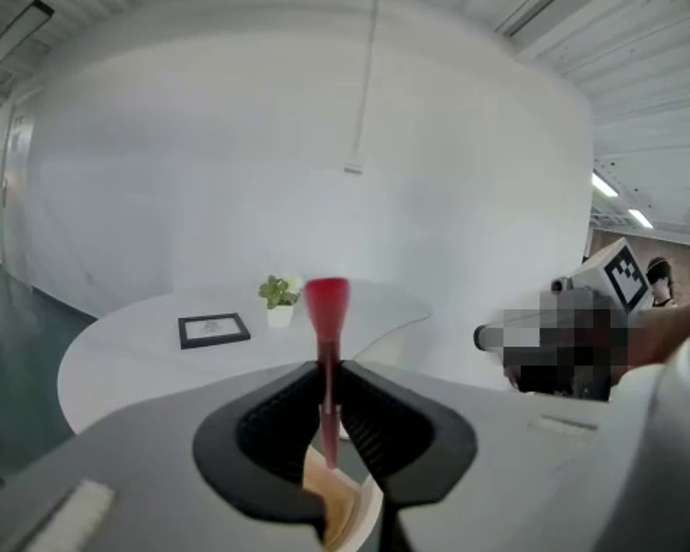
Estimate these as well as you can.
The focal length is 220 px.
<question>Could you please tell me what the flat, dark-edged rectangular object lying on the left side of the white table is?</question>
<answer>A picture frame</answer>
<question>How far away does the point at pixel (327, 311) sit from the point where this was shot?</question>
<answer>106 millimeters</answer>
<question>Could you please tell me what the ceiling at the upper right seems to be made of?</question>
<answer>Corrugated metal panels</answer>
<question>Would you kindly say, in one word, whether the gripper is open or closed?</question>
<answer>Closed</answer>
